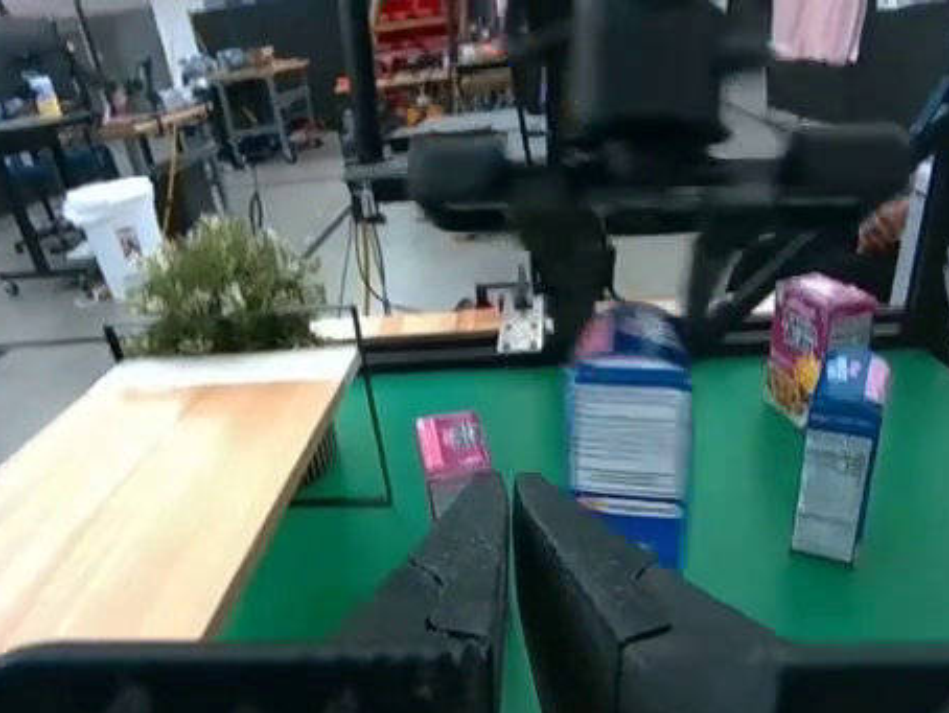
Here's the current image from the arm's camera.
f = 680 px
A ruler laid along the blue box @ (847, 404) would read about 14.1 cm.
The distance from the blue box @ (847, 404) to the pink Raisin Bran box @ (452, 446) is 24.0 cm.
